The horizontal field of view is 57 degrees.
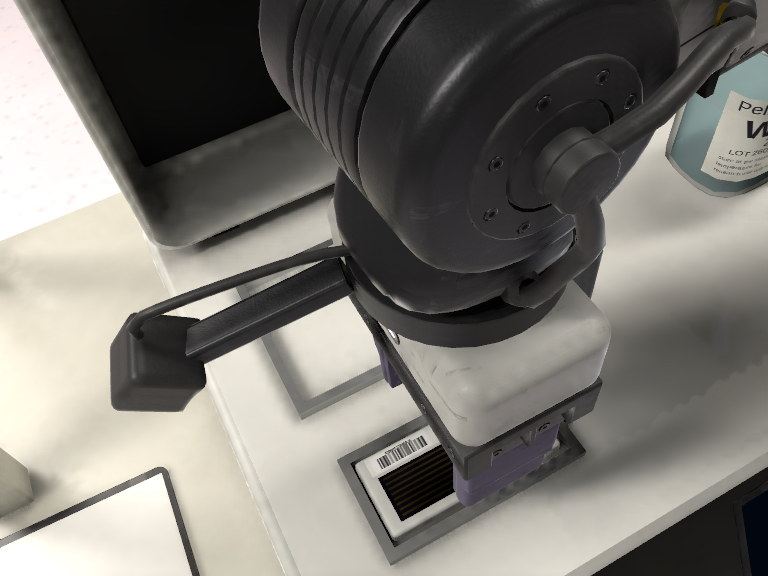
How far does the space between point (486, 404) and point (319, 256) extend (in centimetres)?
6.2

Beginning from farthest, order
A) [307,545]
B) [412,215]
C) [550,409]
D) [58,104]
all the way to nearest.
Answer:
1. [58,104]
2. [307,545]
3. [550,409]
4. [412,215]

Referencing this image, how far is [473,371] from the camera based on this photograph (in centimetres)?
19.6

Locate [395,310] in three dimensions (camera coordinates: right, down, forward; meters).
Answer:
(0.003, 0.006, 0.196)

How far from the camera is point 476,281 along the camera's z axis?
177 mm

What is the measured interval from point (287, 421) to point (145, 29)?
0.224 metres

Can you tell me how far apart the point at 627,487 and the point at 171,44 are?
33.5 centimetres

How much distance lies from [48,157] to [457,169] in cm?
252.2

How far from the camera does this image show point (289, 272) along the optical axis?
0.434 metres

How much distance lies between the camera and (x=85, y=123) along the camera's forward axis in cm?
33.6

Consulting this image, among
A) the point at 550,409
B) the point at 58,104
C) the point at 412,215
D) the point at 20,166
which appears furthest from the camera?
the point at 58,104

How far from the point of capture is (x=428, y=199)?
13.5cm

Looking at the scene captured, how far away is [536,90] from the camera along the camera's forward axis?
0.127 metres

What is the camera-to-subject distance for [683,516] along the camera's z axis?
1.099 ft

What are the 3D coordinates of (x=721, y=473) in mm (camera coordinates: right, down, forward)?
(162, 89, 339)

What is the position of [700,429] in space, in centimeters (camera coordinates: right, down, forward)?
(15.8, 7.1, 35.2)

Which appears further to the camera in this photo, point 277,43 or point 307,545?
point 307,545

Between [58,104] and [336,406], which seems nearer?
[336,406]

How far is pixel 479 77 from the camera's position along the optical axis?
0.395 ft

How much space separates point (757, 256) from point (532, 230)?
311 mm

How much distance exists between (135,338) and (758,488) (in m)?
0.304

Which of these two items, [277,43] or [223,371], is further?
[223,371]

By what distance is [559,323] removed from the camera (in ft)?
0.665
